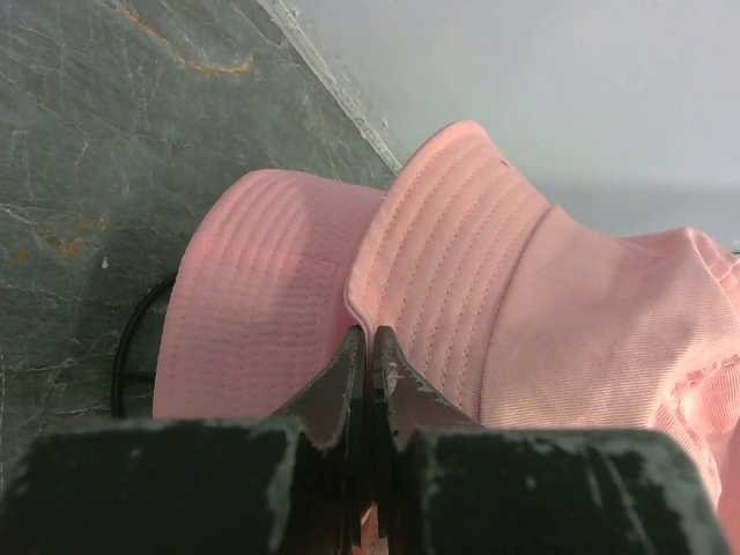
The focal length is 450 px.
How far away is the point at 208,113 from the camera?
309mm

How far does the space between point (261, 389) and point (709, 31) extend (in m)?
0.485

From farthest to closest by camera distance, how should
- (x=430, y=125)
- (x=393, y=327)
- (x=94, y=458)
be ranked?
(x=430, y=125), (x=393, y=327), (x=94, y=458)

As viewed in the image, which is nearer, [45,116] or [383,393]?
[383,393]

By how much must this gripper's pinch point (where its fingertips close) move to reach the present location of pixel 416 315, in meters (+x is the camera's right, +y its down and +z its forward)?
(0.016, -0.006, 0.001)

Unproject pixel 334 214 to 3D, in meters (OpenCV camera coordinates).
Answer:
(-0.016, -0.024, 0.173)

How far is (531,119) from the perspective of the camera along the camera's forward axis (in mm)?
505

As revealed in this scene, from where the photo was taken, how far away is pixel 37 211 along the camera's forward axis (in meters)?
0.206

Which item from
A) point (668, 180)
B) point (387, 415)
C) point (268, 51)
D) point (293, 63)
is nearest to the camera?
point (387, 415)

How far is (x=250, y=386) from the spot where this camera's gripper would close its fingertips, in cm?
4.3

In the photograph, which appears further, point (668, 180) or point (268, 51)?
point (668, 180)

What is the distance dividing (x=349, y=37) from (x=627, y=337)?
382 mm

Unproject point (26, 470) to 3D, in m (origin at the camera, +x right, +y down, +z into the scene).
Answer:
(-0.025, 0.014, 0.032)

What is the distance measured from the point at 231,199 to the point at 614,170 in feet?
1.828

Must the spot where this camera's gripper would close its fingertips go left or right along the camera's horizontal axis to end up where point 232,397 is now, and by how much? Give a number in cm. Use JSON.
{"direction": "left", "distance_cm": 4.5}

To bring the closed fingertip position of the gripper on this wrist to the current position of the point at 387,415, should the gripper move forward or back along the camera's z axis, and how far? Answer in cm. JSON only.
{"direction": "back", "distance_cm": 7.1}

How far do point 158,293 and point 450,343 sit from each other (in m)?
0.186

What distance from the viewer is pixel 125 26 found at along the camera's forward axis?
0.259 metres

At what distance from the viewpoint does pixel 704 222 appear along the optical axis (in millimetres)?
696

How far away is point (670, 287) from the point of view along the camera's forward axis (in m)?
0.146

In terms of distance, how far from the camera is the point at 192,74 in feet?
0.987

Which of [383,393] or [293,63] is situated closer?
[383,393]

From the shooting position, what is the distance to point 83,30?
23.7cm

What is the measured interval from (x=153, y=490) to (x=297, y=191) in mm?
159

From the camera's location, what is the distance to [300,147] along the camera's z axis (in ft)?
1.325

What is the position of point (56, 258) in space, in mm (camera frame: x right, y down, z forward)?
(-151, -9, 211)

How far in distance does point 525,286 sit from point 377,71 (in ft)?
1.199
